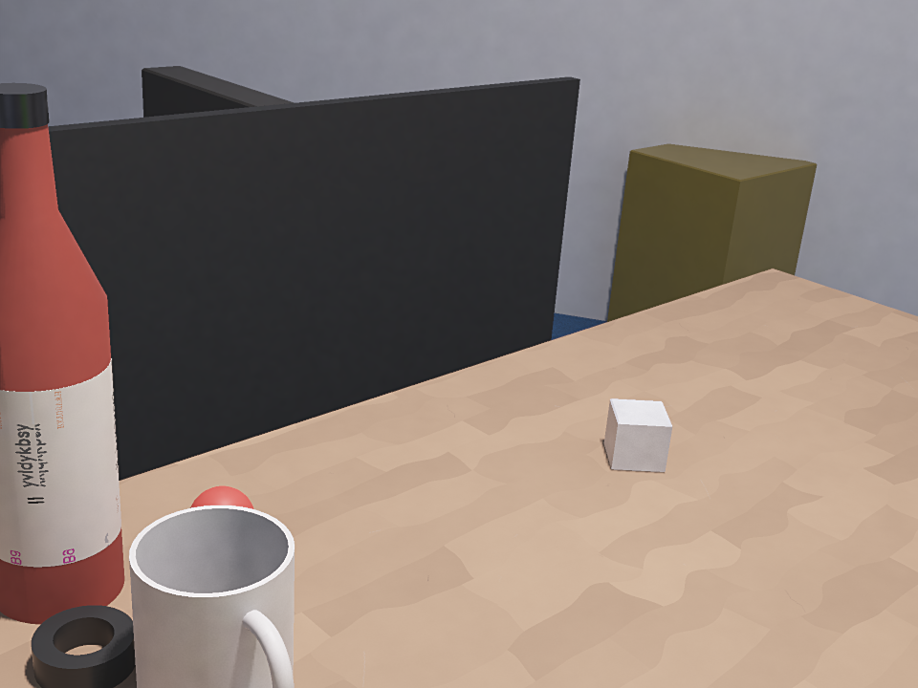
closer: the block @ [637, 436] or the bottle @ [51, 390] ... the bottle
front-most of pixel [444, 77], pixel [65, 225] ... pixel [65, 225]
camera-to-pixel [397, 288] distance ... 140 centimeters
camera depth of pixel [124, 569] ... 69 centimeters
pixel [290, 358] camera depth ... 131 centimeters
